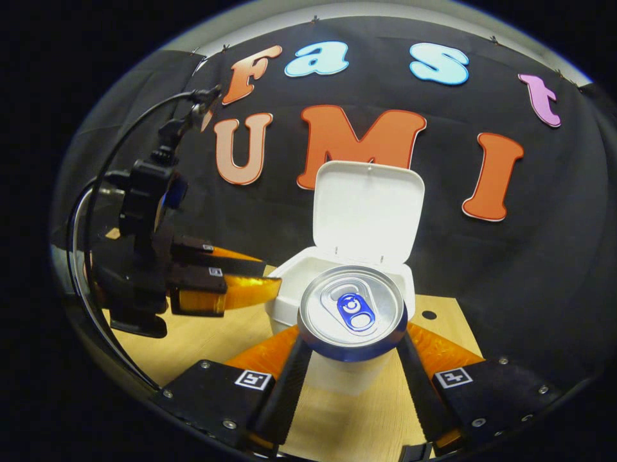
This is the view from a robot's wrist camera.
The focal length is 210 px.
Work out which of the spot at pixel (474, 346) and the spot at pixel (277, 134) is closer to the camera.
The spot at pixel (474, 346) is closer.
Work out which of the spot at pixel (376, 352) and the spot at pixel (444, 187) is closer to the camera.
The spot at pixel (376, 352) is closer.
Work out which of the spot at pixel (385, 308) and the spot at pixel (482, 280) is closer to the camera.
The spot at pixel (385, 308) is closer.
Depth reading at the spot at pixel (303, 317)? [cm]
Maybe 11.0 centimetres.
Q: distance between the spot at pixel (303, 317) and the spot at pixel (376, 352)? [cm]
Around 4.8 centimetres.
